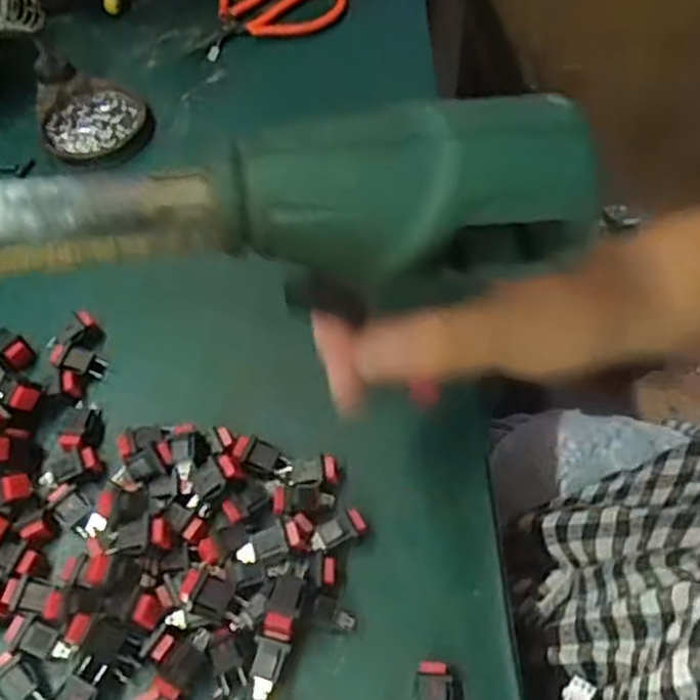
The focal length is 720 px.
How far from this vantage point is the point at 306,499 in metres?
0.300

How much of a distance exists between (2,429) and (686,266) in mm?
281

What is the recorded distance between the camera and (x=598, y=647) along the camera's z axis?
29.2 centimetres

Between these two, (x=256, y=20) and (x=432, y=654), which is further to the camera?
(x=256, y=20)

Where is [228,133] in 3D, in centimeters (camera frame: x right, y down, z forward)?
(-7.3, -13.1, 43.8)

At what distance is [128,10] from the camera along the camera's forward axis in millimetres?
491

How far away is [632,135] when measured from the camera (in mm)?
951

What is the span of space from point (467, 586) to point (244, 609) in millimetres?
88

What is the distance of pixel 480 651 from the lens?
0.277 meters

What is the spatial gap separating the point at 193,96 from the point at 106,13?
102 mm

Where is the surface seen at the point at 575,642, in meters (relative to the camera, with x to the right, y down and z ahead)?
(0.094, 0.122, 0.302)

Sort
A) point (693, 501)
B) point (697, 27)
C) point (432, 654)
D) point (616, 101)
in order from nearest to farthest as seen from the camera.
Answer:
point (432, 654)
point (693, 501)
point (697, 27)
point (616, 101)

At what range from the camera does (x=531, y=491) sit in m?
0.443

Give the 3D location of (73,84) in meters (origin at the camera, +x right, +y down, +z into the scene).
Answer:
(-0.169, -0.163, 0.443)

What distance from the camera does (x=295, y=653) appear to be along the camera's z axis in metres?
0.278

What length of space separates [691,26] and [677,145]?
167 mm

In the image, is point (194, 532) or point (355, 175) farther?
point (194, 532)

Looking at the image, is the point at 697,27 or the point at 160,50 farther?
the point at 697,27

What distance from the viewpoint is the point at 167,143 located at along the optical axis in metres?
0.438

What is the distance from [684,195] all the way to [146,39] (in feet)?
2.634

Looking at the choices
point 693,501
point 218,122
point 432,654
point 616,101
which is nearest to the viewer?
point 432,654

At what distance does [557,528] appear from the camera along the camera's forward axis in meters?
0.356

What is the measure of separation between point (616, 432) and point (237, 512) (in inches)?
9.94
